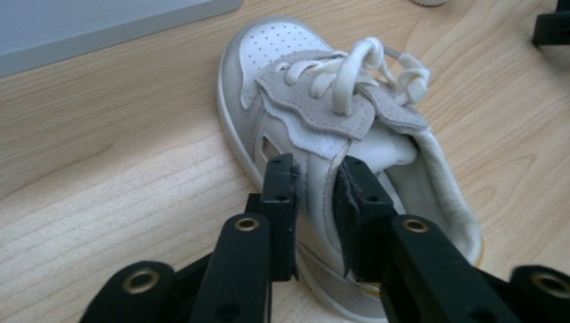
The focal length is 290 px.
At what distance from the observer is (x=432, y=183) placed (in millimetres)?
99

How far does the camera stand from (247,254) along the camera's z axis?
0.200 ft

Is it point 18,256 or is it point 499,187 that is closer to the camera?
point 18,256

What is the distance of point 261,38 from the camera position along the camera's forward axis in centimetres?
14.6

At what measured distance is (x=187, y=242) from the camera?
0.138 metres

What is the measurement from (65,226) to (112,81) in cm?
8.1

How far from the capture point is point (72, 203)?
13.6 centimetres

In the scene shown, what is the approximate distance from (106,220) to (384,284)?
124 millimetres

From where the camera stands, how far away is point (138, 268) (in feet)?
0.198

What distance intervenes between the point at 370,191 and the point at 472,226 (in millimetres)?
39

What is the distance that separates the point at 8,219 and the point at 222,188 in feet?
0.305

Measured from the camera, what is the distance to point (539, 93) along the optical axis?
233 mm

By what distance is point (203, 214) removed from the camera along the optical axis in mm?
145

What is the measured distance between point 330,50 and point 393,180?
0.072 metres

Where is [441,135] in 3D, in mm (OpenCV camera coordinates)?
(104, -17, 195)

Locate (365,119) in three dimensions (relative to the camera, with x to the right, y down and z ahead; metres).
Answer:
(0.025, -0.013, 0.090)

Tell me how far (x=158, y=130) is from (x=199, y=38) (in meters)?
0.070

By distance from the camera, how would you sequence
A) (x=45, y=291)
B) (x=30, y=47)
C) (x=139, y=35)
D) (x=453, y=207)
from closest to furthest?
(x=453, y=207) < (x=45, y=291) < (x=30, y=47) < (x=139, y=35)

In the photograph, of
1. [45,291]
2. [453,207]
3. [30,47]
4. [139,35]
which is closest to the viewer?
[453,207]

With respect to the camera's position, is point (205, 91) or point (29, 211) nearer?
point (29, 211)

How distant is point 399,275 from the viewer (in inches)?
2.68

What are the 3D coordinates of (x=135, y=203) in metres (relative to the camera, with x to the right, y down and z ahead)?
(-0.072, 0.020, 0.141)
